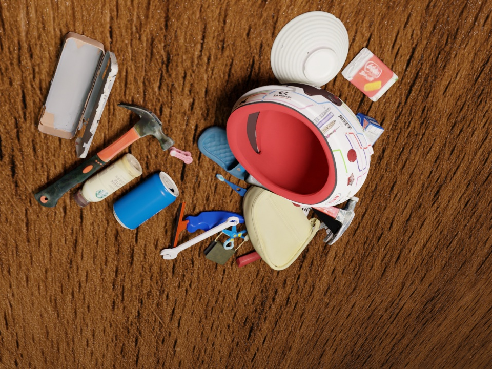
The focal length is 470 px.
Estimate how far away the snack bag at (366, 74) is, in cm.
106.4
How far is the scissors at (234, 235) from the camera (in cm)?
125.1
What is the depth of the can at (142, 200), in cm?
110.6
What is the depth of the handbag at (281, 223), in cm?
121.5
